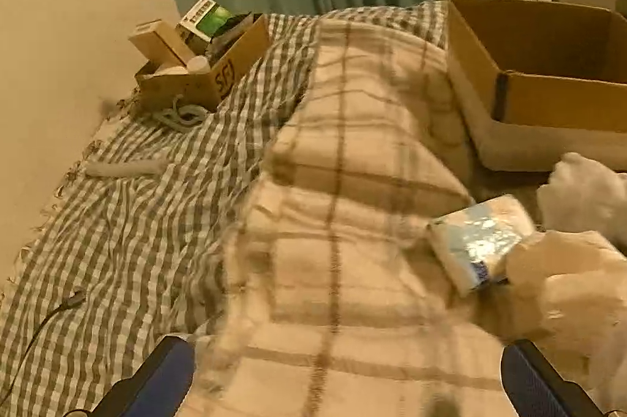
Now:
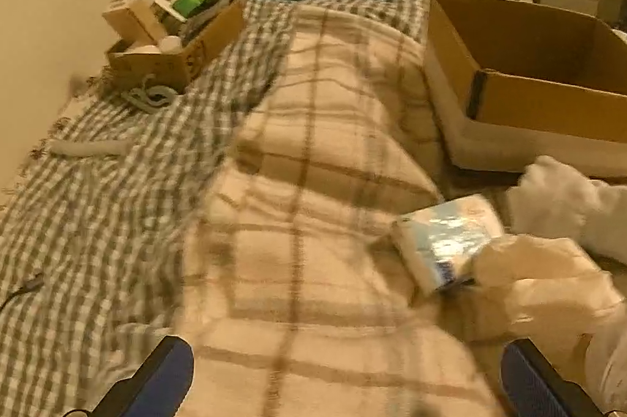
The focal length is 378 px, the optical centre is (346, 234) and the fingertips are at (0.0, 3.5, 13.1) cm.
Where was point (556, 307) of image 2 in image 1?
[585, 301]
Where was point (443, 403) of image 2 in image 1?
[478, 396]
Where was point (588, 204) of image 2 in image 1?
[616, 198]
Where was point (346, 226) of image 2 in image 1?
[381, 231]
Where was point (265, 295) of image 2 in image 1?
[305, 300]
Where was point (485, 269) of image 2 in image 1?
[516, 268]
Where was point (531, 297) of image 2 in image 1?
[561, 292]
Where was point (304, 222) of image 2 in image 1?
[340, 229]
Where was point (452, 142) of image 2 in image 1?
[481, 144]
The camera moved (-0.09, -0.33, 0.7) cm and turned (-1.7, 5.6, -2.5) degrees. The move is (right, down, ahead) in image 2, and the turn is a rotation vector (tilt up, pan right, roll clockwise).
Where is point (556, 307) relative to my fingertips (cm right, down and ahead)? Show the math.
Match in image 1: (585, 301)
Lens distortion: too large to triangulate
Depth by eye ≈ 14.7 cm
Right of the camera ≈ 9.4 cm
Down from the camera ≈ 3.2 cm
From the fingertips = (right, down, depth) − fingertips = (9.4, 3.2, 14.7) − (0.0, 3.5, 13.1) = (9.4, -0.3, 1.6) cm
Between the fingers? no
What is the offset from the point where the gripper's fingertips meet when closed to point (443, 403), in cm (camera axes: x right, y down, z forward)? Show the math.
Match in image 1: (478, 396)
Lens distortion: too large to triangulate
Depth by eye ≈ 12.9 cm
Right of the camera ≈ 3.7 cm
Down from the camera ≈ 6.4 cm
From the fingertips = (right, down, depth) − fingertips = (3.7, 6.4, 12.9) − (0.0, 3.5, 13.1) = (3.7, 2.9, -0.2) cm
Between the fingers? no
